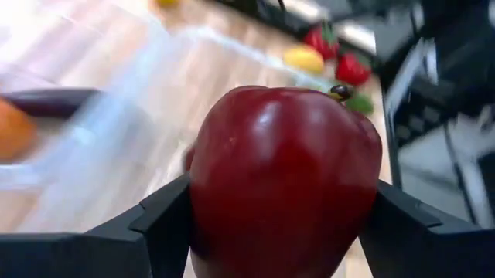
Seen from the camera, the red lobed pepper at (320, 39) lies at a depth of 0.484 meters.
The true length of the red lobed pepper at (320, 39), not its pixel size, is 0.071 meters.
